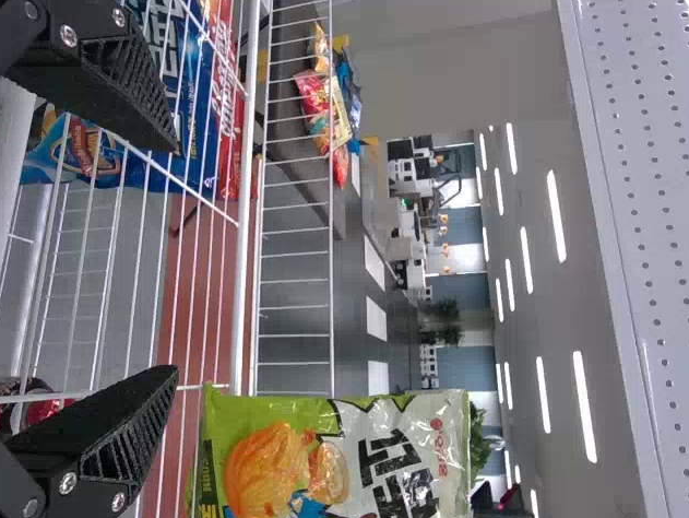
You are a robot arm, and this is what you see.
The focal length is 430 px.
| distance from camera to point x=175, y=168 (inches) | 16.8 |
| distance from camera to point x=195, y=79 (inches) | 17.0 |
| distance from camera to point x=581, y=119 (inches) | 14.9 |
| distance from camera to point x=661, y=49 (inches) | 14.7 |
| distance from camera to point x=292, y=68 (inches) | 48.2 |
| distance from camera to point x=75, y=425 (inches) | 4.7 |
